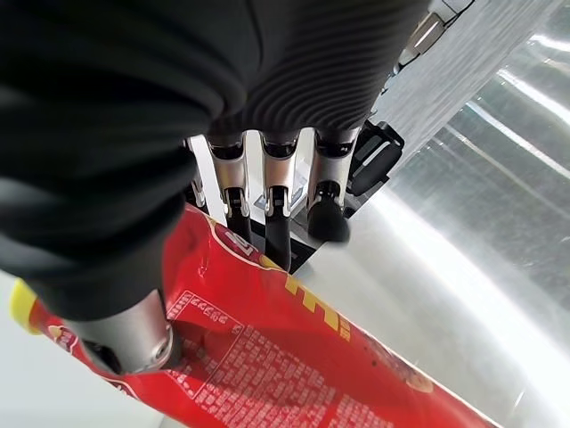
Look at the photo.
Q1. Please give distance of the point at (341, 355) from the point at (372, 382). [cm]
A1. 1.5 cm

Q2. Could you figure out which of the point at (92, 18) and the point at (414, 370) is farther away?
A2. The point at (414, 370)

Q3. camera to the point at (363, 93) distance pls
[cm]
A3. 7.9 cm

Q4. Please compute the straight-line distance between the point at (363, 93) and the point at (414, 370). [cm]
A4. 11.4 cm

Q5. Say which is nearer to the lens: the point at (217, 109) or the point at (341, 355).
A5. The point at (217, 109)

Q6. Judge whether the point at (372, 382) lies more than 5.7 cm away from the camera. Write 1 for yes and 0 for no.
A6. 1

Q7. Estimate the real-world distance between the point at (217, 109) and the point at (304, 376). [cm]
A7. 9.4 cm

